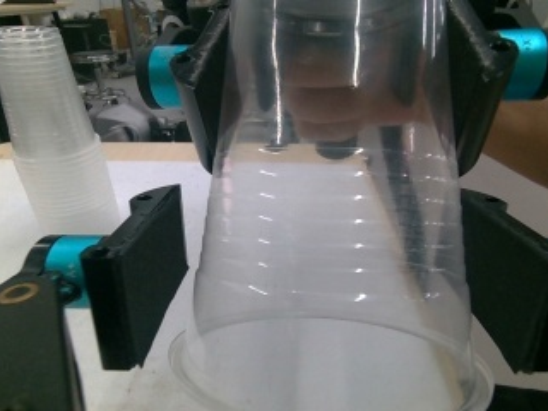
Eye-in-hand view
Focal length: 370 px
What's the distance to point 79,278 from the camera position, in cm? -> Roughly 8 cm from the viewpoint.
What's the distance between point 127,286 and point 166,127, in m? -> Best guess: 2.00 m.
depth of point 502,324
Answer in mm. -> Point 502,324 sits about 79 mm away.
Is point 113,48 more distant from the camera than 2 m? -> Yes.
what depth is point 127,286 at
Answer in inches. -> It's 3 in away.
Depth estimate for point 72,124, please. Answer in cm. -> About 31 cm.
